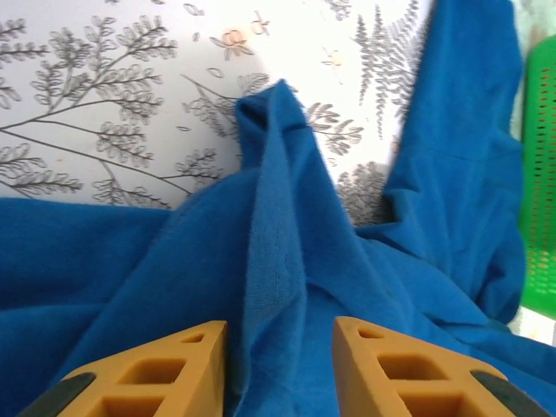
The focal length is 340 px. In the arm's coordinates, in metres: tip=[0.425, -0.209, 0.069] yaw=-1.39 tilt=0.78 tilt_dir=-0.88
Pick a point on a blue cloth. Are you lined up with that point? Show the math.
Blue cloth: pixel (263, 254)
Where the gripper would land, going straight down: (274, 332)
Offset right in the image ≈ -0.002 m
Offset up in the image ≈ 0.022 m
Image right, in the arm's axes = (cos(yaw), sin(yaw)) = (cos(-1.39), sin(-1.39)) = (0.180, -0.984)
Image up, in the arm's axes = (-sin(yaw), cos(yaw)) = (0.984, 0.180)
Move = offset right × image right + offset up × image up = -0.002 × (0.180, -0.984) + 0.022 × (0.984, 0.180) = (0.021, 0.006) m
Target = tip + move = (0.425, -0.209) + (0.021, 0.006) = (0.446, -0.203) m
Distance to move = √(0.021² + 0.006²) = 0.022 m
Lined up (within 0.02 m)? 0.022 ≥ 0.02, so no
